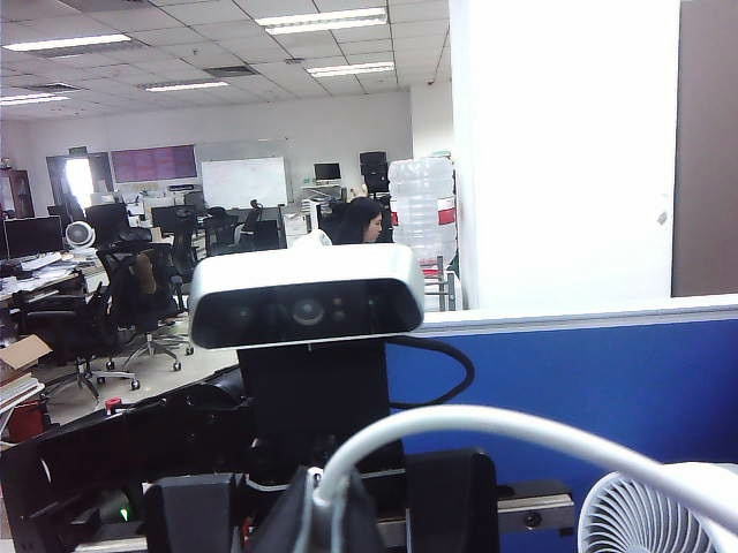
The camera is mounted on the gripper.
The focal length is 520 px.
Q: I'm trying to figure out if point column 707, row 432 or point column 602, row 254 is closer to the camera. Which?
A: Point column 707, row 432
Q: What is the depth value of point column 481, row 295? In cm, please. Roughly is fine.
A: Around 183 centimeters
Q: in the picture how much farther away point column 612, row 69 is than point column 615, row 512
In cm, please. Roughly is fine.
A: Around 115 centimeters
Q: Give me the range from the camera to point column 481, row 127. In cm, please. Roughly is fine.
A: Around 176 centimeters
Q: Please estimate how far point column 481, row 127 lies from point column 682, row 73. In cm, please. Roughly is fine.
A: Around 68 centimeters
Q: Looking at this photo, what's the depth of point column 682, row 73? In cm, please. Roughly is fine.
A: Around 174 centimeters
